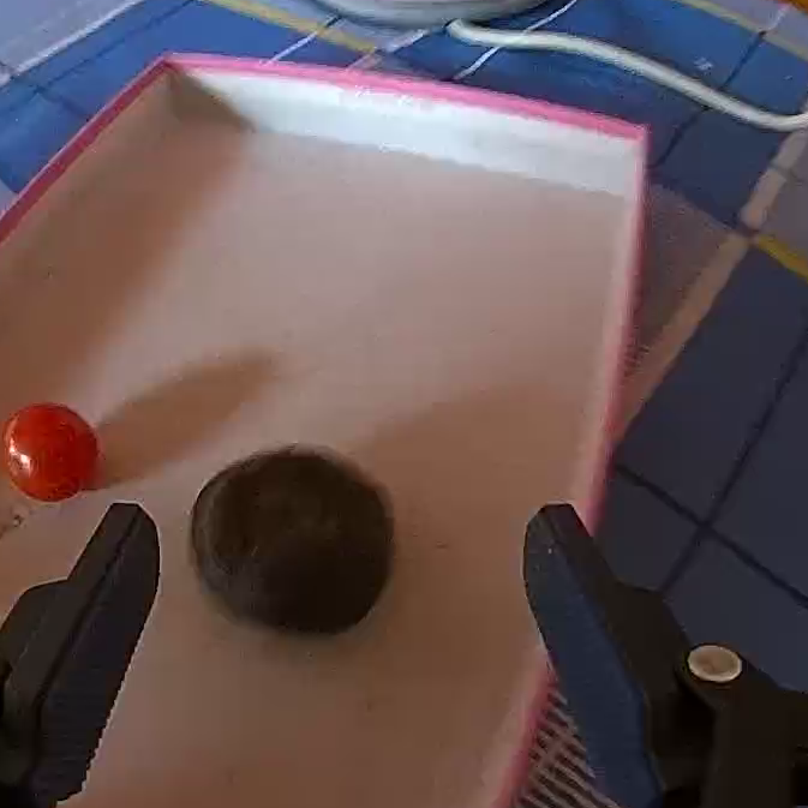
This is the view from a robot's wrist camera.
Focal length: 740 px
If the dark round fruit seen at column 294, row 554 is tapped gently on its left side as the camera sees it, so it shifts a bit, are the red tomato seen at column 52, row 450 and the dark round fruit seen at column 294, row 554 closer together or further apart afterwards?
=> Further apart
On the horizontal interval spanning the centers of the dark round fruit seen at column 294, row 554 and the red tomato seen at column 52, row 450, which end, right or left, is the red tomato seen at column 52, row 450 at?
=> Left
